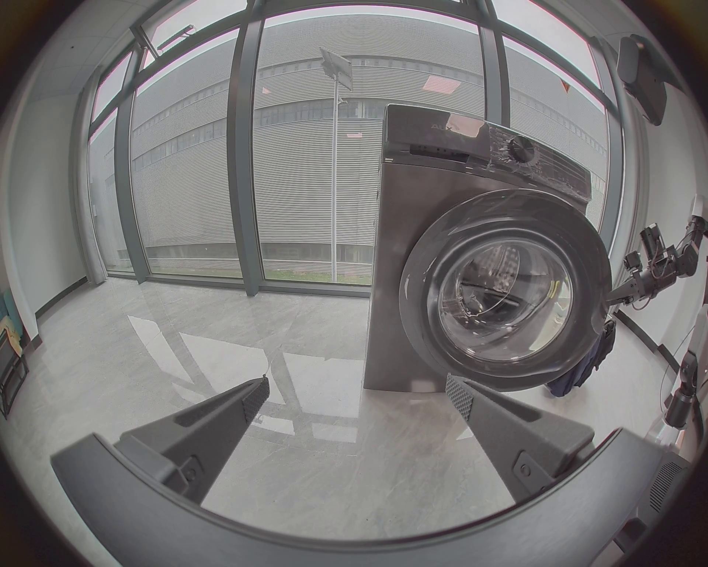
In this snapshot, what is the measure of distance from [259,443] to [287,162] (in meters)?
1.307

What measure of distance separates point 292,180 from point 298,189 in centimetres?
6.4

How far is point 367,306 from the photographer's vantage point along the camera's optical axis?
45.97 inches

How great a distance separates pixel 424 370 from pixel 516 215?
50.7cm

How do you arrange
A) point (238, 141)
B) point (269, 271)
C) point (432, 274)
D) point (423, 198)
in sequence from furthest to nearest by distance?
point (269, 271), point (238, 141), point (432, 274), point (423, 198)

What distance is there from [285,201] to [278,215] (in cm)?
10.1

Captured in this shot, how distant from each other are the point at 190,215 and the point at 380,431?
1.726 m

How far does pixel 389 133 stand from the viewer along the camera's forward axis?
11.62 inches

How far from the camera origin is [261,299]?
118.8cm

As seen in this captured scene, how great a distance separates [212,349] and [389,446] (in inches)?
33.84

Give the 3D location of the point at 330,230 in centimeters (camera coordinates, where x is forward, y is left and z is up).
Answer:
(114.4, 13.8, 32.4)

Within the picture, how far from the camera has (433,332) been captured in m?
0.469

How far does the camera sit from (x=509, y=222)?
0.343 metres

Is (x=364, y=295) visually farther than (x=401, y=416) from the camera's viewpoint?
Yes

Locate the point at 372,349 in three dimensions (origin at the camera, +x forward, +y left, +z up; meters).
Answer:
(0.540, -0.056, -0.190)

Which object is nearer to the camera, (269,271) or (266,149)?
(266,149)

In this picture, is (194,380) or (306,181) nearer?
(194,380)

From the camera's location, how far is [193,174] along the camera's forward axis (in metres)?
0.976

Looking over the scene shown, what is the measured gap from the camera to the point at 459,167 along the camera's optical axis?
1.014 feet

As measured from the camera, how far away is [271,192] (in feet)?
3.474

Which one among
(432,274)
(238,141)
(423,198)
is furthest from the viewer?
(238,141)

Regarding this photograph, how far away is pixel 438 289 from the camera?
42.0 centimetres

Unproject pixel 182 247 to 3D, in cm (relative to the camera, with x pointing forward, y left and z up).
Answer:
(123.5, 139.8, 29.1)
